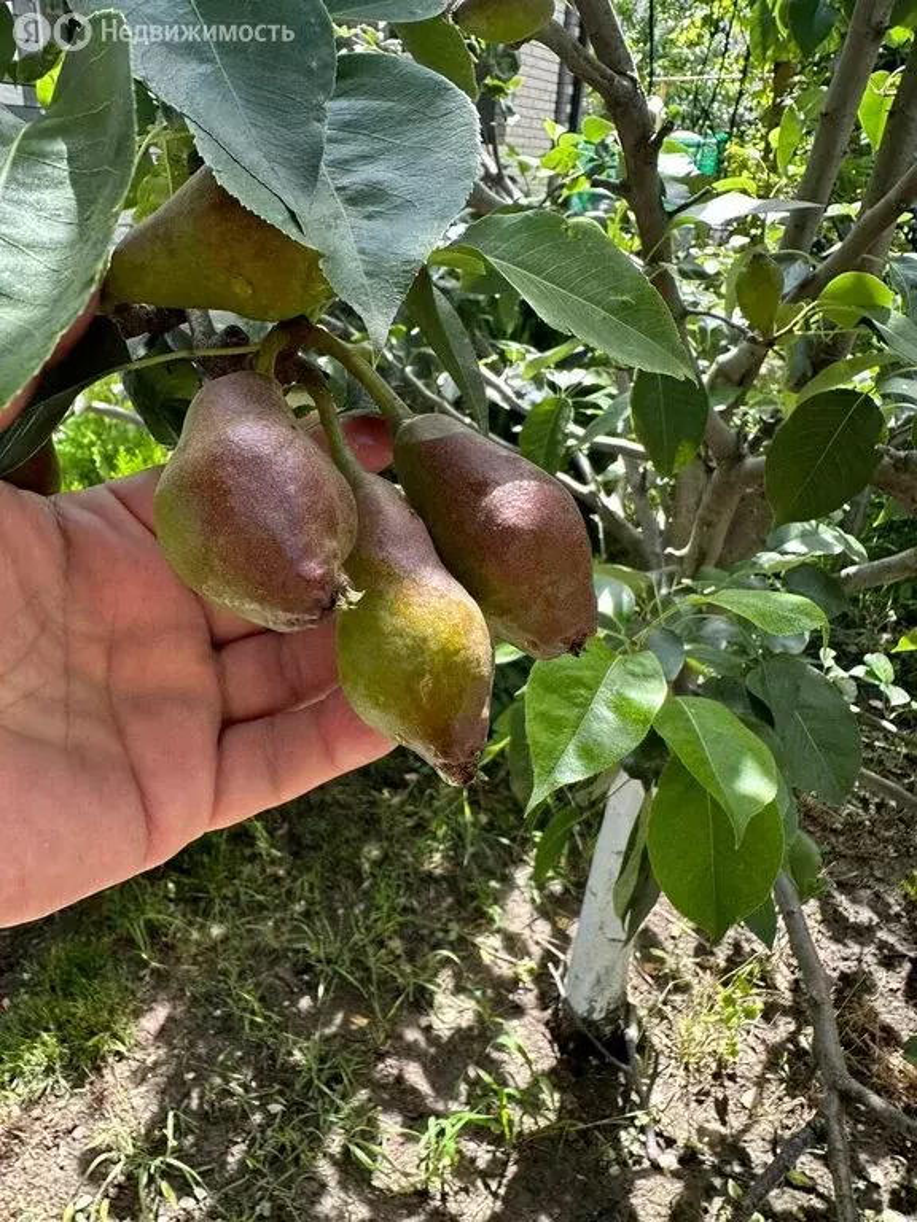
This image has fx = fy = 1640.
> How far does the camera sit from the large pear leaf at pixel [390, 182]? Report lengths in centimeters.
About 34.7 cm.
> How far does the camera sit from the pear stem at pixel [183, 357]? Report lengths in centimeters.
About 41.9 cm.
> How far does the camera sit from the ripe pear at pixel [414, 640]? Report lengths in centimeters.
About 37.3 cm.
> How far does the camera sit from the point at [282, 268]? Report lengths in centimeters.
About 37.6 cm.
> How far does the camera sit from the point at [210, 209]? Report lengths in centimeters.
About 37.3 cm.
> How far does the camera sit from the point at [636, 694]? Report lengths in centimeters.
About 47.6 cm.
